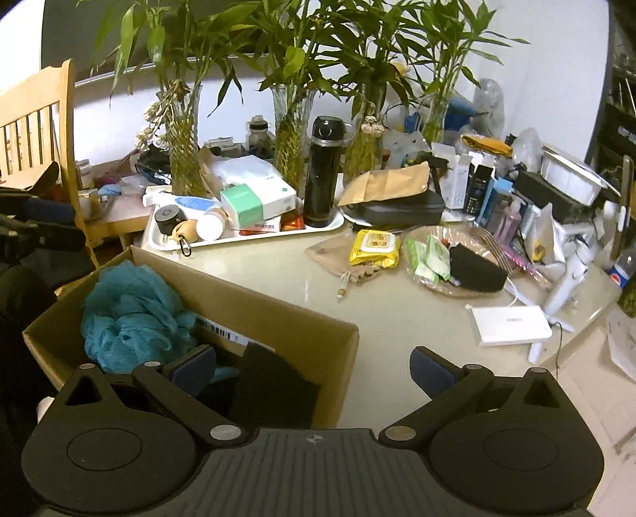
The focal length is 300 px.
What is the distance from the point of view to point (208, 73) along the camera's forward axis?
0.91 meters

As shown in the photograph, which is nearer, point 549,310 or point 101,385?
point 101,385

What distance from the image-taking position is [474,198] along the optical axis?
2.424ft

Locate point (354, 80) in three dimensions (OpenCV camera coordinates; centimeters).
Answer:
(10.0, -48.5, 62.2)

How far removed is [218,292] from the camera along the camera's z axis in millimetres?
265

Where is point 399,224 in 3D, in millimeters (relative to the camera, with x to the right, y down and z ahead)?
(192, -116, 649)

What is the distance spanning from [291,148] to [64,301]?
59.0cm

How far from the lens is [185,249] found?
0.54 metres

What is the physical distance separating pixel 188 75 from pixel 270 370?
23.84 inches

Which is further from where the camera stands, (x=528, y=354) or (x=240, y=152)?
(x=240, y=152)

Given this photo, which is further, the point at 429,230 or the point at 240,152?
the point at 240,152

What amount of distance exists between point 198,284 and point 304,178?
21.41 inches

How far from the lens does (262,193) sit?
1.892ft

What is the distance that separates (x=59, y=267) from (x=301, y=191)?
2.046 ft

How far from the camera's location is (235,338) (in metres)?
0.28

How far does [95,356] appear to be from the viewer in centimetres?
20.2

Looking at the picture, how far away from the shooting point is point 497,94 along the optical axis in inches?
42.90
